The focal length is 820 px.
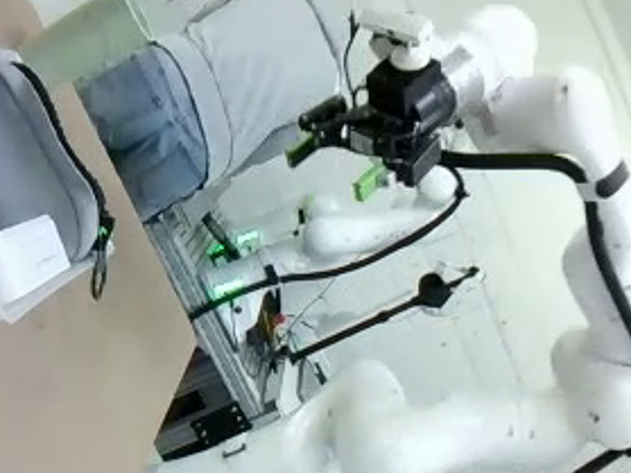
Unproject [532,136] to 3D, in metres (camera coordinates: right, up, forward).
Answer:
(0.237, 0.110, 0.871)

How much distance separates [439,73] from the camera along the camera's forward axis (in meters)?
0.84

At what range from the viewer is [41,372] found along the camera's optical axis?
0.66 metres

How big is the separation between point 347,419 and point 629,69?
93.34 inches

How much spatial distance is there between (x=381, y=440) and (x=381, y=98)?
0.41 m

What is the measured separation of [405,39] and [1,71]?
39.6 cm

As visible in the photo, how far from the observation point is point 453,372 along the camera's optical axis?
3.26 m

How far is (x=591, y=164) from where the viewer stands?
2.745ft

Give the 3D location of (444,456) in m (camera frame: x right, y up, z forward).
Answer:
(0.164, -0.264, 0.977)

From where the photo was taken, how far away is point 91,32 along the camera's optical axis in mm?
951

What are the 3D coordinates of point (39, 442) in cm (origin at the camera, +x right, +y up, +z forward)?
(-21.4, -15.9, 59.8)

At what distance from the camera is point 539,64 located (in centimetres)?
300.1

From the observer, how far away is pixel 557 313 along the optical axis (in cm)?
318.3

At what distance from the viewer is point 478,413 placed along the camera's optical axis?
0.98 m

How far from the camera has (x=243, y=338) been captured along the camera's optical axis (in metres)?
2.12
